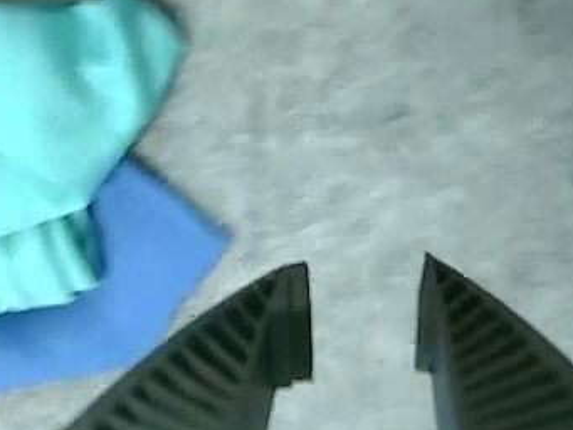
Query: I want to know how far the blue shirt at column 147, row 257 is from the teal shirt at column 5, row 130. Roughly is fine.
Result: 6 cm.
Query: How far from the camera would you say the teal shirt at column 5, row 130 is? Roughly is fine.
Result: 22 cm.
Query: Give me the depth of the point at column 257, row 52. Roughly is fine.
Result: 24 cm.
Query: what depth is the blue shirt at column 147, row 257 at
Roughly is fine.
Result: 26 cm.
